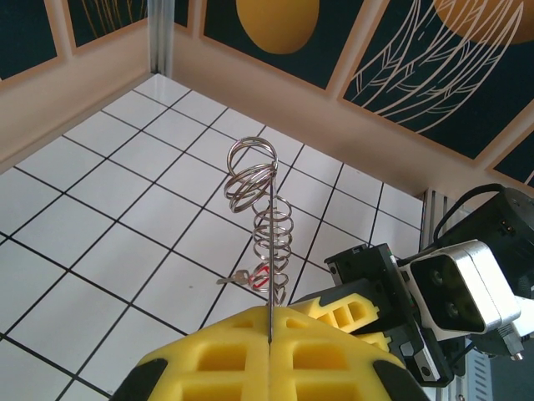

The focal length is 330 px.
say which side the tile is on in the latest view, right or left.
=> left
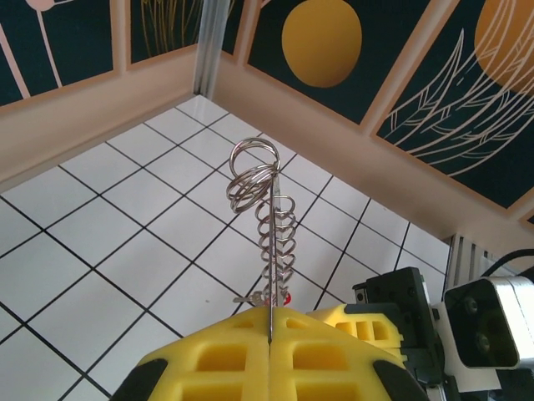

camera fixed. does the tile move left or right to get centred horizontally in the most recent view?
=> right
